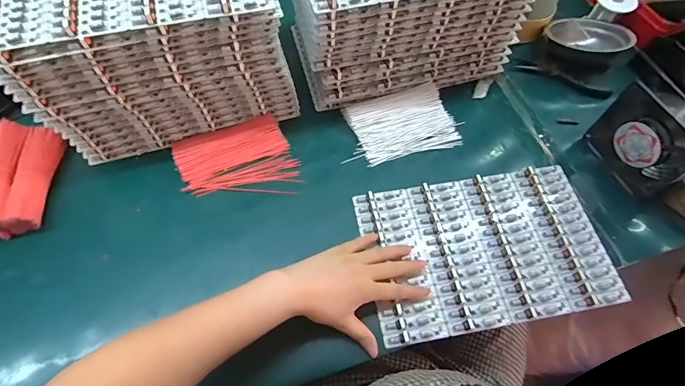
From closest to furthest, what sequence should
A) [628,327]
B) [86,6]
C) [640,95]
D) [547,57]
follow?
[86,6] → [640,95] → [547,57] → [628,327]

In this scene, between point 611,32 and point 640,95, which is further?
point 611,32

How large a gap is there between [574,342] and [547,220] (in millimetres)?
546

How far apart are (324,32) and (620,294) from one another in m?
0.475

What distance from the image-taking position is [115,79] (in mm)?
444

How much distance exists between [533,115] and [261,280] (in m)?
0.484

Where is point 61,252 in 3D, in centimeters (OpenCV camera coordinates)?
(-34.3, 7.3, 47.5)

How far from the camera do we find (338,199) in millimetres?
523

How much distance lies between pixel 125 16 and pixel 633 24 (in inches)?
29.44

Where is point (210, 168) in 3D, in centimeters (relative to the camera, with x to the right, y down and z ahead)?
(-18.0, -3.3, 53.2)

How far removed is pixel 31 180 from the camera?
0.488m

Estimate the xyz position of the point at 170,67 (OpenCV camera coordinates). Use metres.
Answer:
(-0.199, -0.146, 0.452)

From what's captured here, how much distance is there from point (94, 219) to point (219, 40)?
0.281 m

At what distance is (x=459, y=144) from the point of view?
0.570m

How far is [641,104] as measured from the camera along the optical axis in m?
0.492

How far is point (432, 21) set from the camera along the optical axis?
501mm

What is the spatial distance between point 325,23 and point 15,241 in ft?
1.518

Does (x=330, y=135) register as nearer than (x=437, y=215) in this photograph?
No

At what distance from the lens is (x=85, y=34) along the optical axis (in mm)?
387

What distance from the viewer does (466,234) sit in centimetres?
50.3

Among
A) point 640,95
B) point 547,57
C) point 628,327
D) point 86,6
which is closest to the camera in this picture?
point 86,6

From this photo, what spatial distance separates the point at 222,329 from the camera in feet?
1.116

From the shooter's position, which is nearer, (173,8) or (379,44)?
(173,8)
